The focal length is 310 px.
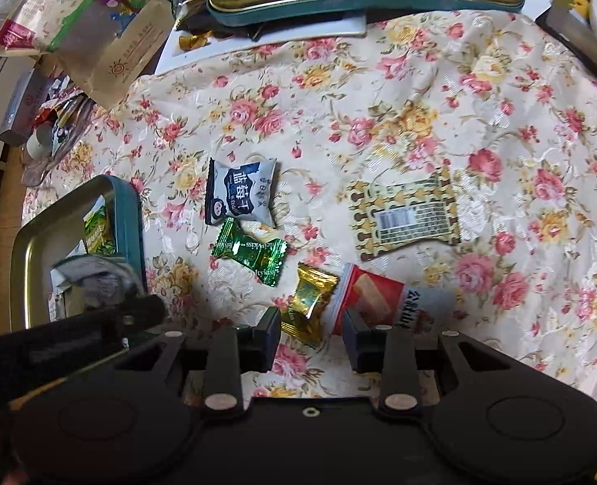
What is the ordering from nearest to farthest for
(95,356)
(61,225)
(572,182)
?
(95,356) < (572,182) < (61,225)

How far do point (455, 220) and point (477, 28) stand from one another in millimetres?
163

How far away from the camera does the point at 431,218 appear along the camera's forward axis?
175mm

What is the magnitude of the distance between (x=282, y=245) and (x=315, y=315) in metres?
0.053

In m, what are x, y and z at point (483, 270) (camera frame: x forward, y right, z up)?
(0.175, 0.121, -0.019)

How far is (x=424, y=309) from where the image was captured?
0.583 ft

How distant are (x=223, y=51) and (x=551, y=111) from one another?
28.9 centimetres

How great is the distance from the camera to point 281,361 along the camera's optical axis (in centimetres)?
20.9

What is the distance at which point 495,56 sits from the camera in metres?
0.175

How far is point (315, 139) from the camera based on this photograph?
0.728ft

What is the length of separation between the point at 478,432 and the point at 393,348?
0.129ft

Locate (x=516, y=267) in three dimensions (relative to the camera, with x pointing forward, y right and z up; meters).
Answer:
(0.167, 0.146, -0.017)

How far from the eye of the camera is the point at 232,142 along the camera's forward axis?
0.245 m

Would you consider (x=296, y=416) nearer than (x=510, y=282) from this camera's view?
Yes

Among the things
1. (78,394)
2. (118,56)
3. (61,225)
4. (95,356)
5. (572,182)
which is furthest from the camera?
(61,225)

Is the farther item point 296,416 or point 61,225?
point 61,225

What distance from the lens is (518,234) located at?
0.556ft

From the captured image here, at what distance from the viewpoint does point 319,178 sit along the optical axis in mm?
217

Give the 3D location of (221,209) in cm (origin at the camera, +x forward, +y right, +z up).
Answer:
(21.9, -5.6, 2.4)

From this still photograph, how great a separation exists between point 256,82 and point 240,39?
5.0 cm

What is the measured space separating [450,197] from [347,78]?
12.6 cm

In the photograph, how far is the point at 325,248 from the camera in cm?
21.1

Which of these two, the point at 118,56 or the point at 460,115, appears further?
the point at 118,56
